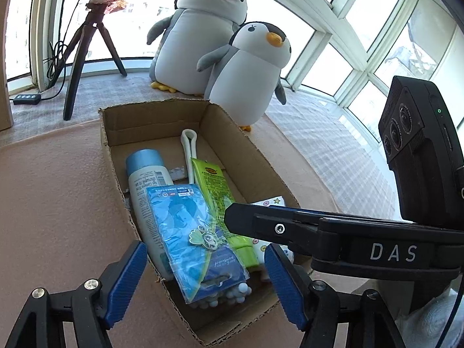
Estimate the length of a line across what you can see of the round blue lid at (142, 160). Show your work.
Physical size ≈ 4.1 cm
Edges: (125, 166), (160, 155)
Size in pixels = √((160 − 125)² + (166 − 155)²) = 37 px
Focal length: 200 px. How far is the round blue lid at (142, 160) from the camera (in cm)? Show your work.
Distance = focal length × physical size ÷ size in pixels = 200 × 4.1 ÷ 37 = 22.2 cm
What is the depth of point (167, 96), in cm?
37.2
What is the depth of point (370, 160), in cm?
71.7
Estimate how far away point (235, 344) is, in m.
0.16
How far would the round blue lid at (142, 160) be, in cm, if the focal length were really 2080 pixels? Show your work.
Distance = focal length × physical size ÷ size in pixels = 2080 × 4.1 ÷ 37 = 230.5 cm
